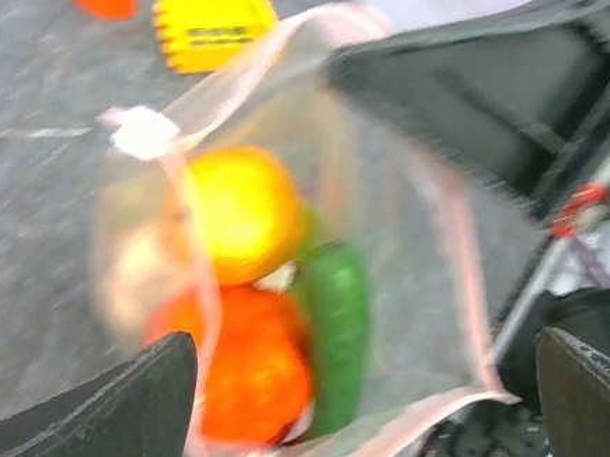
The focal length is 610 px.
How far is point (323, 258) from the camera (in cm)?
25.6
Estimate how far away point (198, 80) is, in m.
0.55
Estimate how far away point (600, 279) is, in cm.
62.9
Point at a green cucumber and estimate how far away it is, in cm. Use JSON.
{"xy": [331, 289], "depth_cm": 25.5}
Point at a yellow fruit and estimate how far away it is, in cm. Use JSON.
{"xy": [250, 219], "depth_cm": 25.3}
